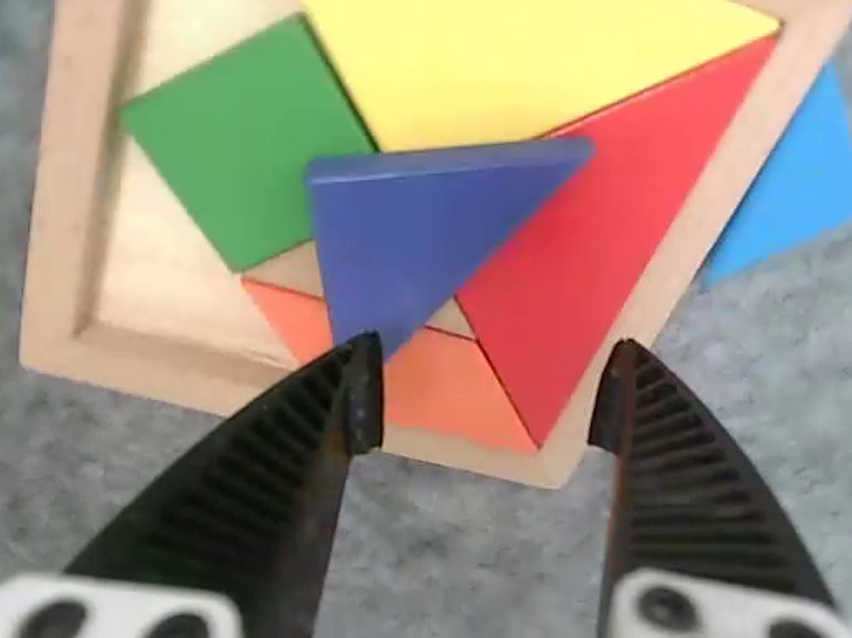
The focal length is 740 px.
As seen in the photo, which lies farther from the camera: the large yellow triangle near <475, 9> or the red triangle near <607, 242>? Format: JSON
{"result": "red triangle"}

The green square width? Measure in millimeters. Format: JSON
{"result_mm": 37}

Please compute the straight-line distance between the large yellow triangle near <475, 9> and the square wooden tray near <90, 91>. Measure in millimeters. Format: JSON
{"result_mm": 67}

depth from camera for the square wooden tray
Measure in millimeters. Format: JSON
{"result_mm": 129}

